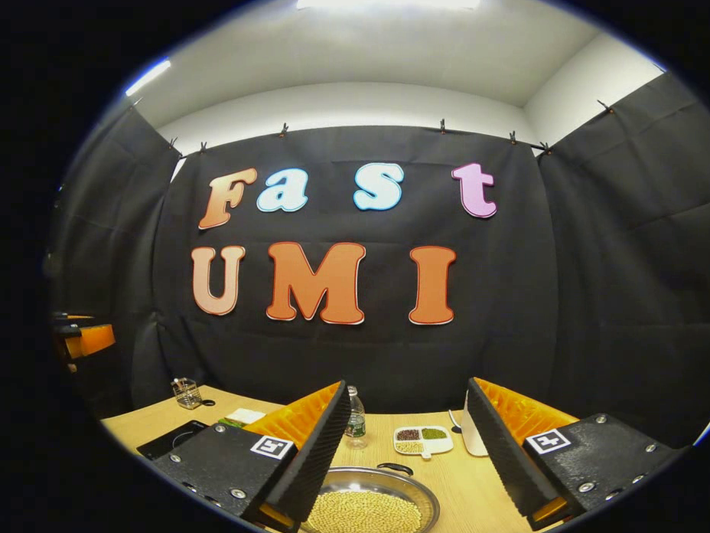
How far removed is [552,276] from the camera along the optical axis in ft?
2.493

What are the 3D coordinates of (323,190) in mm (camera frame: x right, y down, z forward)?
(-135, -338, 924)

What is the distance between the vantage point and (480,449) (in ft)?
1.116

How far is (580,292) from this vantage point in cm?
63.6

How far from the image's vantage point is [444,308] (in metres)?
0.783

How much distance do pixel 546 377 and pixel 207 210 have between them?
165.7cm

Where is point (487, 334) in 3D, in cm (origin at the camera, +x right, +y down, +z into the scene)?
(46.3, 27.6, 74.6)

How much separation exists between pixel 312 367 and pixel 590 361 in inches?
40.31

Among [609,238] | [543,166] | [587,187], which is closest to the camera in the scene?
[609,238]

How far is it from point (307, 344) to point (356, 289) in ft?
0.921

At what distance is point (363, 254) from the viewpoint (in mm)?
847

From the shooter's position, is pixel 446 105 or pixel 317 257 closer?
pixel 317 257

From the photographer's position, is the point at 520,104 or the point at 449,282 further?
the point at 520,104

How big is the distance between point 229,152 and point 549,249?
1.556 m

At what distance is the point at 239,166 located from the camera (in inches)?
38.16

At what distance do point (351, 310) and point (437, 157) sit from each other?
807 millimetres

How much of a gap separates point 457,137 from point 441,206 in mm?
491

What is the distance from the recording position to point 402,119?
1.270 meters

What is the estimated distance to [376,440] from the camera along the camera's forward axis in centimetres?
50.6

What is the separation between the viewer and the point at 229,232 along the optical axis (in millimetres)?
914

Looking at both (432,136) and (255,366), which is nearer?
(255,366)

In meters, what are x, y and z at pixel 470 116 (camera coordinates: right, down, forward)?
(0.782, -1.305, 1.353)

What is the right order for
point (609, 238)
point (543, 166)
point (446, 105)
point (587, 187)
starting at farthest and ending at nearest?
point (446, 105) > point (543, 166) > point (587, 187) > point (609, 238)
